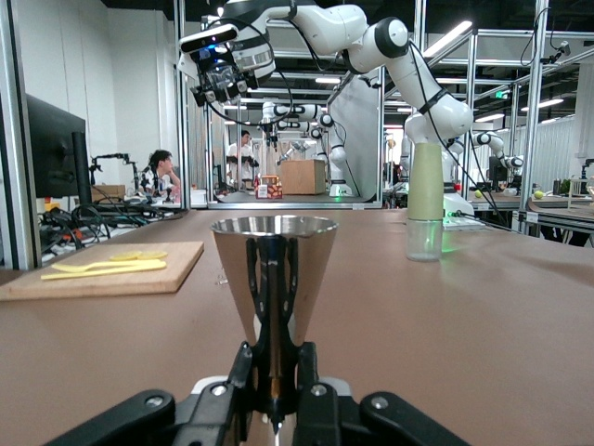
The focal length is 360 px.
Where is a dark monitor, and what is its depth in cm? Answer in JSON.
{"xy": [58, 146], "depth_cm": 122.6}
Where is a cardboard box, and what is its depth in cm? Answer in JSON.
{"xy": [302, 176], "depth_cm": 343.3}
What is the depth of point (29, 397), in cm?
27.5
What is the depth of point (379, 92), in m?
2.408
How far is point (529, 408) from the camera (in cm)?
25.9
